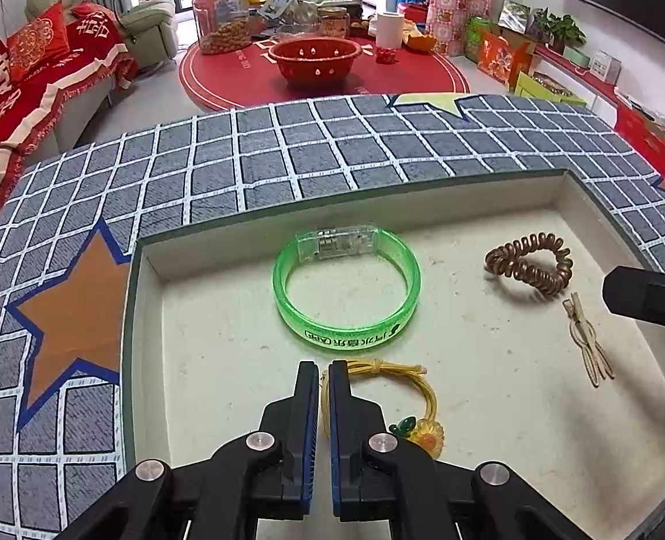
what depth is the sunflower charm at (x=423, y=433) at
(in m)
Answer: 0.129 metres
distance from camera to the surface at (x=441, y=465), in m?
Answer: 0.074 metres
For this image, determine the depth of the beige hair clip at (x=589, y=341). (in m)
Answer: 0.162 metres
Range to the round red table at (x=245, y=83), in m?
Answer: 0.664 metres
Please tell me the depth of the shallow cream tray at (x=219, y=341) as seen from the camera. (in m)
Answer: 0.169 metres
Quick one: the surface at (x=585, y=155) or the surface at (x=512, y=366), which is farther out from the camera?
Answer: the surface at (x=585, y=155)
